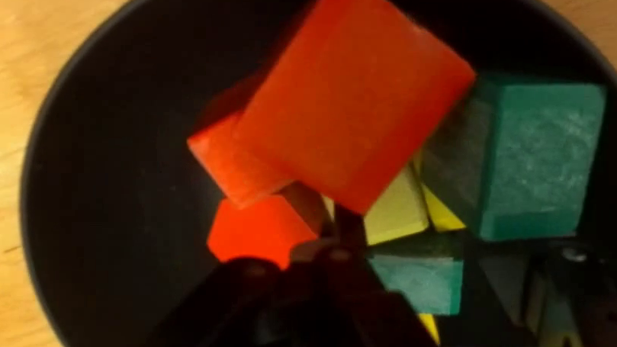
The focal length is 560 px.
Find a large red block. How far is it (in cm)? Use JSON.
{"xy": [363, 85], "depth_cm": 12.4}
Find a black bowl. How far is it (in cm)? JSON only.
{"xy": [119, 200], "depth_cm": 19.0}
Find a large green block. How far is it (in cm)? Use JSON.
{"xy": [509, 151], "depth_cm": 12.6}
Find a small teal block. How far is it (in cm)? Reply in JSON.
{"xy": [417, 261], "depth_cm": 16.6}
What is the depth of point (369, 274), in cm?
11.8
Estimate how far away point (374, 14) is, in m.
0.117
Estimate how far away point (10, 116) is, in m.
0.212
